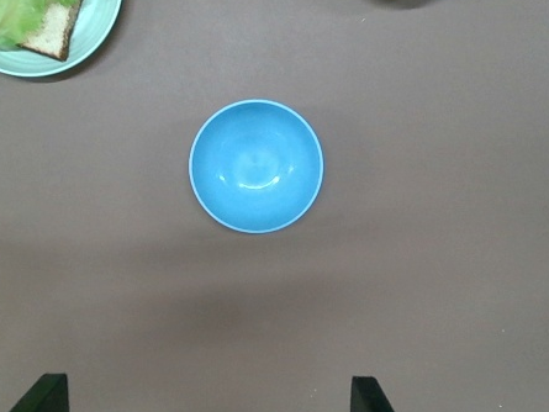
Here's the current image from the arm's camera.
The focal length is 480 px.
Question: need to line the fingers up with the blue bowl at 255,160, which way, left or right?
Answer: Pretty sure it's right.

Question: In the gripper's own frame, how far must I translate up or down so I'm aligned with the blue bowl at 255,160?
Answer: The gripper should go 0.080 m up.

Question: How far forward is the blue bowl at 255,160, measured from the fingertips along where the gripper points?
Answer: That'd be 0.368 m.

